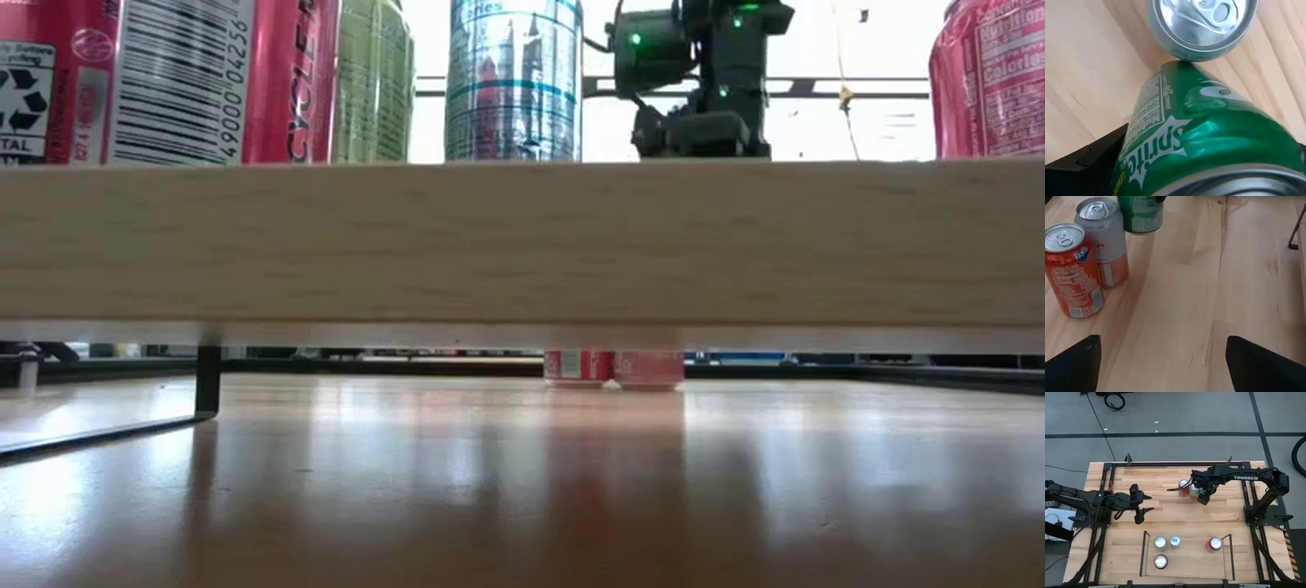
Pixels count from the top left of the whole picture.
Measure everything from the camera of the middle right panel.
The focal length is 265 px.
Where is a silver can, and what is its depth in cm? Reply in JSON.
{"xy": [1101, 242], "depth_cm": 34.9}
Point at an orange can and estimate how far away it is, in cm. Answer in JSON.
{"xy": [1071, 271], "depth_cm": 30.3}
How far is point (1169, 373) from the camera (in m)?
0.320
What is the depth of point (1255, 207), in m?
0.542
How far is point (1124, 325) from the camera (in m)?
0.368
